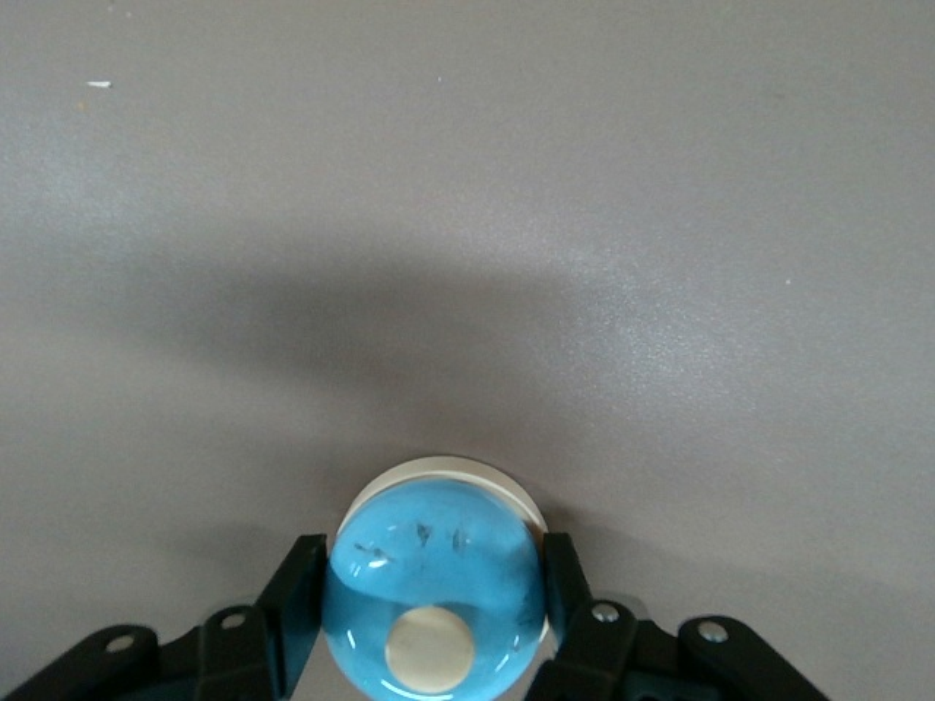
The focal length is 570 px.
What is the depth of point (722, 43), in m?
0.151
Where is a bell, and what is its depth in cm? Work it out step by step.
Pixel: (434, 570)
Edges: (326, 579), (544, 579)
Size in the image = 544 − 326 = 218 px
True size ≈ 5.3 cm
Distance from the camera = focal length × true size / size in the image = 570 × 5.3 / 218 = 13.9 cm
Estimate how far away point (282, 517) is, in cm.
16.4
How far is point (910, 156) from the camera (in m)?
0.150
